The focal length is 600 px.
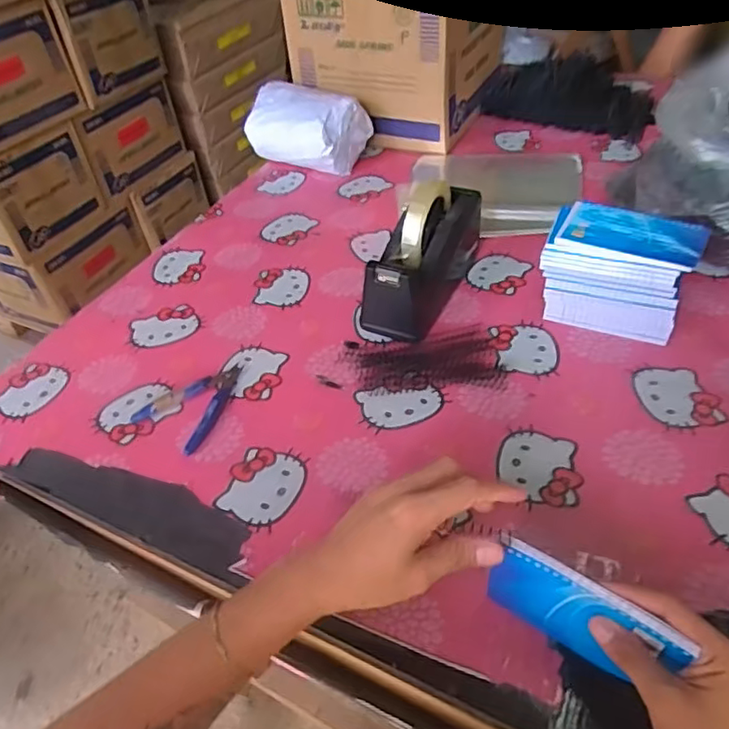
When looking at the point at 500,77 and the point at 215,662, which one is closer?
the point at 215,662

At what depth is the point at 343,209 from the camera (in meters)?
0.927

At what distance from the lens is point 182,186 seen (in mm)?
2349

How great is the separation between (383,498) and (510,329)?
0.353 meters

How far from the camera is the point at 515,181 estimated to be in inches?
39.15

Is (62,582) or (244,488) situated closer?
(244,488)

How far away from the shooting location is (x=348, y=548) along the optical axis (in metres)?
0.381

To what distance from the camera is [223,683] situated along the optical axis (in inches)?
14.40

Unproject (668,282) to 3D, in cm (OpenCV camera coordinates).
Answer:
(30.7, -8.3, 60.4)

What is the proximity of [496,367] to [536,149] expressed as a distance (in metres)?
0.564

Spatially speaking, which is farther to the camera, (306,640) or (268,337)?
(268,337)

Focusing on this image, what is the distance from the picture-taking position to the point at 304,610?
1.240 ft

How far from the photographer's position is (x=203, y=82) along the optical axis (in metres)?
2.363

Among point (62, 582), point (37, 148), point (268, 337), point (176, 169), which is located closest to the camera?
point (268, 337)

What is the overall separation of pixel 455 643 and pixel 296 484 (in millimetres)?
197

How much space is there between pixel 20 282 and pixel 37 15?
0.794m

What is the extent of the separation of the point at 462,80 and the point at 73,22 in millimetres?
1425

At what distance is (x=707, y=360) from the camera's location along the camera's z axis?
0.627m

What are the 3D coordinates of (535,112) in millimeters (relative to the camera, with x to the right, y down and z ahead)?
(310, -457, 1085)

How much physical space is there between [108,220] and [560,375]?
191.6 cm

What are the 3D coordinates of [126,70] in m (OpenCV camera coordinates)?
(-0.799, -0.987, 2.009)

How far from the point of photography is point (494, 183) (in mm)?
1008

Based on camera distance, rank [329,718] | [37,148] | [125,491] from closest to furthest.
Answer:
[125,491], [329,718], [37,148]
